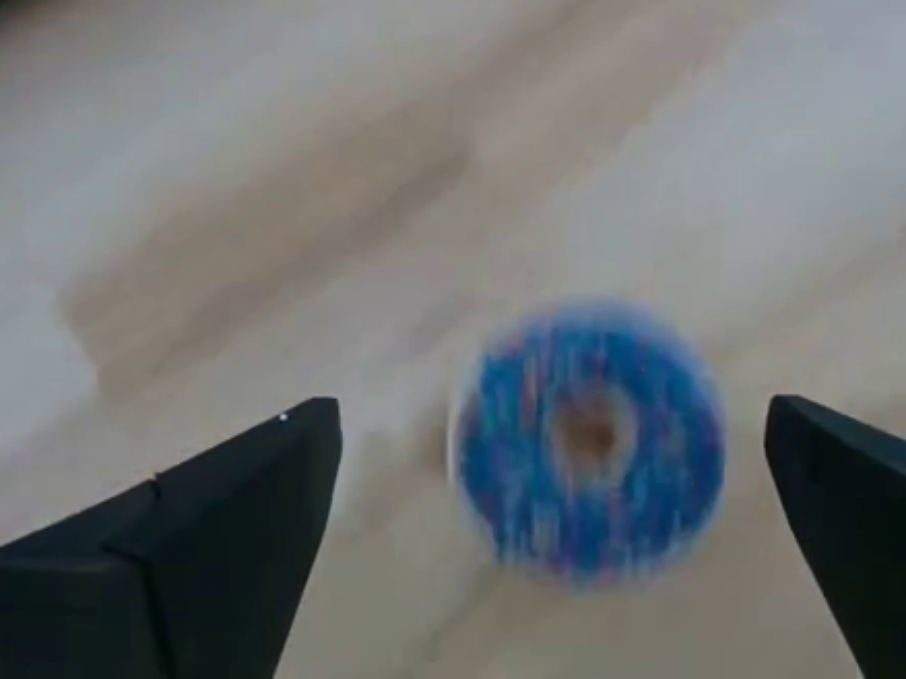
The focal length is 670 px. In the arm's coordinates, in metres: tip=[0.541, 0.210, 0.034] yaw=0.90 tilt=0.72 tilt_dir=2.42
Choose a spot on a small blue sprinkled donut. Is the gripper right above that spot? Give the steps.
Small blue sprinkled donut: pixel (589, 438)
Where the gripper would land: (560, 431)
Gap right in the picture ≈ 0.002 m
Gap up in the picture ≈ -0.003 m
Picture right, in the arm's axes = (cos(yaw), sin(yaw)) = (cos(0.90), sin(0.90)) = (0.622, 0.783)
Picture up, in the arm's axes = (-sin(yaw), cos(yaw)) = (-0.783, 0.622)
Move = gap right * picture right + gap up * picture up = 0.002 * (0.622, 0.783) + (-0.003) * (-0.783, 0.622) = (0.004, 0.000) m
Goal = tip + move = (0.541, 0.210) + (0.004, 0.000) = (0.545, 0.210) m
Distance to move = sqrt(0.004^2 + 0.000^2) = 0.004 m
Lined up (within 0.02 m)? 0.004 < 0.02, so yes
